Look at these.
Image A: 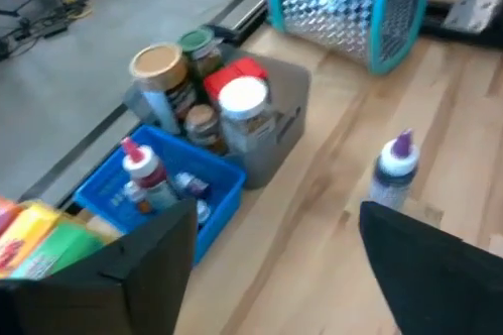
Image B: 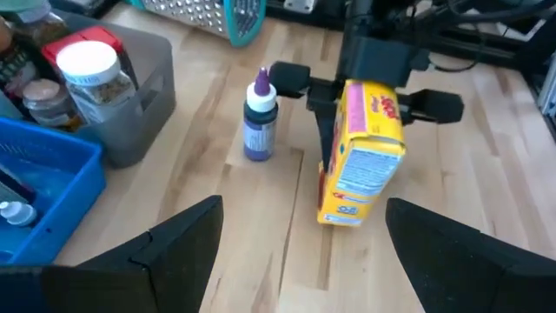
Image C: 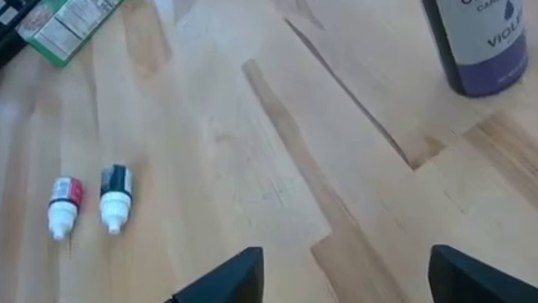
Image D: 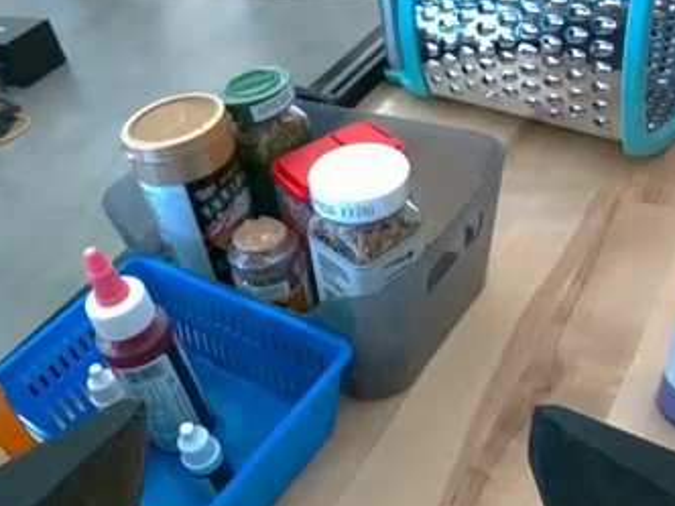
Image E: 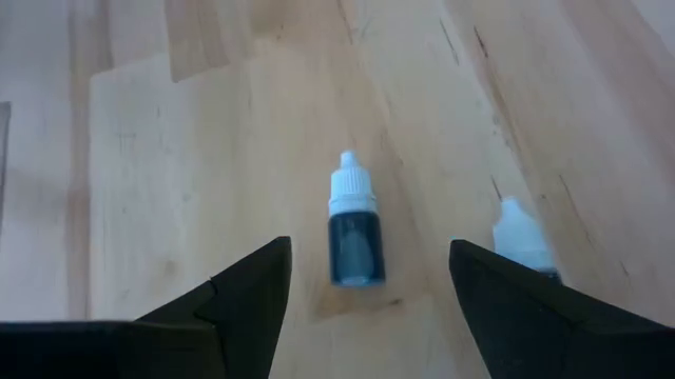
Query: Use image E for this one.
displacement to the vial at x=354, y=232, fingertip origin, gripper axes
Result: Left: 6 millimeters / up: 5 millimeters / forward: 5 millimeters
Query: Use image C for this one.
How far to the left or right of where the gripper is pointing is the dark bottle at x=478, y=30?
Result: Right: 48 millimeters
